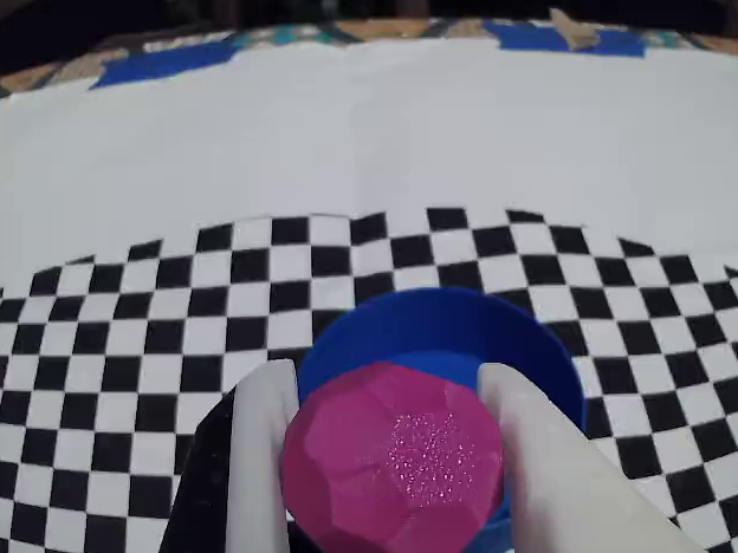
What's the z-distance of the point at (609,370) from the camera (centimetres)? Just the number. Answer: 26.4
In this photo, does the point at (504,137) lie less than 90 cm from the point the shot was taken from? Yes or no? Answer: yes
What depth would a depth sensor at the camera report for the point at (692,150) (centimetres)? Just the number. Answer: 37.0
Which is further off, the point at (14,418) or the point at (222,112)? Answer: point at (222,112)
